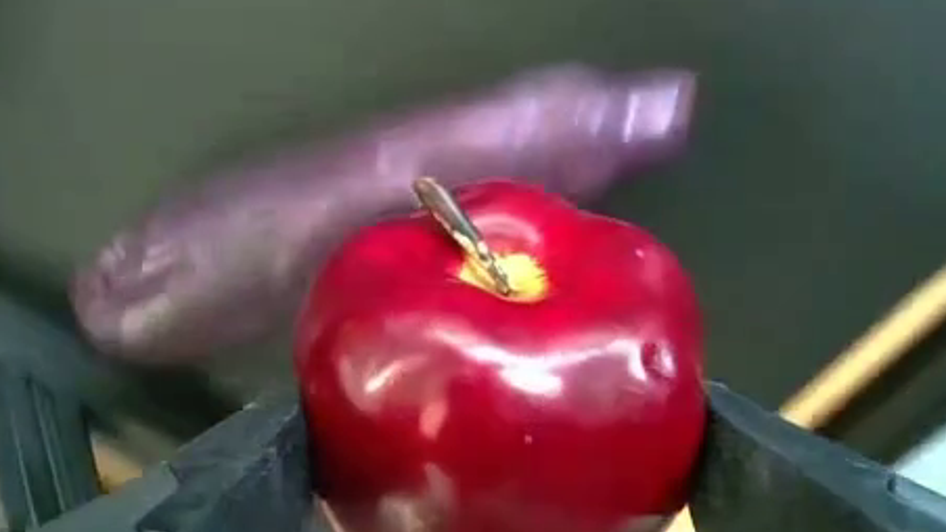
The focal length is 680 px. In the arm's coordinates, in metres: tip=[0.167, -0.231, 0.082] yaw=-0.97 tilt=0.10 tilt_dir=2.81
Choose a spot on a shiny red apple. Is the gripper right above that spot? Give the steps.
Shiny red apple: pixel (499, 390)
Spot straight below the gripper: (479, 410)
Error right in the image ~ 0.003 m
Error up in the image ~ 0.016 m
Image right, in the arm's axes = (cos(yaw), sin(yaw)) = (cos(-0.97), sin(-0.97)) = (0.565, -0.825)
Image up, in the arm's axes = (-sin(yaw), cos(yaw)) = (0.825, 0.565)
Move = error right * image right + error up * image up = 0.003 * (0.565, -0.825) + 0.016 * (0.825, 0.565) = (0.015, 0.007) m
Goal = tip + move = (0.167, -0.231) + (0.015, 0.007) = (0.182, -0.224) m
Distance to move = sqrt(0.015**2 + 0.007**2) = 0.017 m
Lined up (within 0.02 m)? 0.017 < 0.02, so yes
